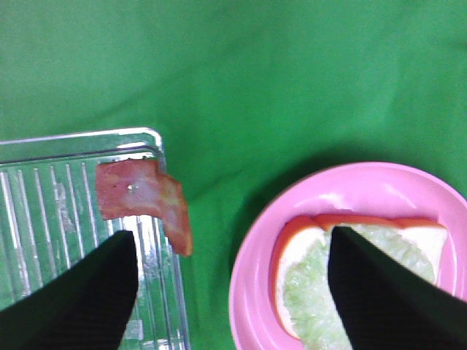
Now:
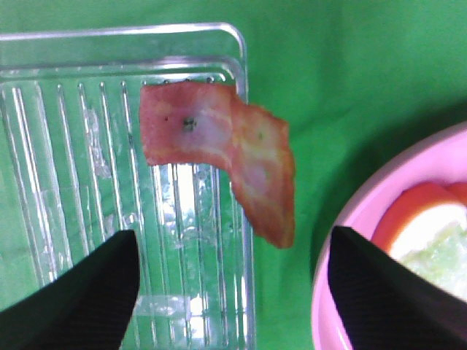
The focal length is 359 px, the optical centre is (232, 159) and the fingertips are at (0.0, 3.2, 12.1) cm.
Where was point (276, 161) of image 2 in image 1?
[177, 205]
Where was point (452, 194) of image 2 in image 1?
[314, 221]
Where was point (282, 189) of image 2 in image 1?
[182, 220]
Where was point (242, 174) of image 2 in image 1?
[165, 216]
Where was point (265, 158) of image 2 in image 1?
[173, 204]
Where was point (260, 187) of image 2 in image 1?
[173, 221]
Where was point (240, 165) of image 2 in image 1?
[164, 211]
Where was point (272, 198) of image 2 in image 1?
[179, 227]
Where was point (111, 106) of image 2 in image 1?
[74, 180]
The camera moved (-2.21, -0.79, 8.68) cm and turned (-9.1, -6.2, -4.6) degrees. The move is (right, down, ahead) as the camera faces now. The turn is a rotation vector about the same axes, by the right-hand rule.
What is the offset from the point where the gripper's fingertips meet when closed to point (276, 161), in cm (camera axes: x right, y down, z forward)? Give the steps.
Match in image 1: (177, 205)
Lens distortion: small
With the camera's turn undone = (177, 205) rotated by (9.1, 6.2, 4.6) degrees = (215, 145)
Parallax in x = 215 - 276 = -61 px
Pixels from centre = 215 - 232 = -17 px
Depth = (focal length * move right - pixels from centre * move ahead) / parallax = (359 * (-2.21) - (-17) * 8.68) / (-61) = (-793.39 - (-147.56)) / (-61) = -645.83 / (-61) = 10.6 cm
Right of the camera = (x - centre x) * depth / focal length = (276 - 232) * 10.6 / 359 = 1.3 cm
Down from the camera = (y - centre y) * depth / focal length = (161 - 159) * 10.6 / 359 = 0.1 cm
Offset = (right, down, depth) - fingertips = (1.3, 0.1, 10.6) - (0.0, 3.2, 12.1) = (1.3, -3.1, -1.5) cm
Would closing now pinch that exact spot? no
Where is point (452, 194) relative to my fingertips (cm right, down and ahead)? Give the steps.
Match in image 1: (314, 221)
Lens distortion: small
With the camera's turn undone = (314, 221) rotated by (9.1, 6.2, 4.6) degrees = (351, 172)
Parallax in x = 351 - 452 = -101 px
Pixels from centre = 351 - 232 = 119 px
Depth = (focal length * move right - pixels from centre * move ahead) / parallax = (359 * (-2.21) - 119 * 8.68) / (-101) = (-793.39 - 1032.92) / (-101) = -1826.31 / (-101) = 18.1 cm
Right of the camera = (x - centre x) * depth / focal length = (452 - 232) * 18.1 / 359 = 11.1 cm
Down from the camera = (y - centre y) * depth / focal length = (194 - 159) * 18.1 / 359 = 1.8 cm
Offset = (right, down, depth) - fingertips = (11.1, 1.8, 18.1) - (0.0, 3.2, 12.1) = (11.1, -1.4, 6.0) cm
Would closing now pinch that exact spot? no
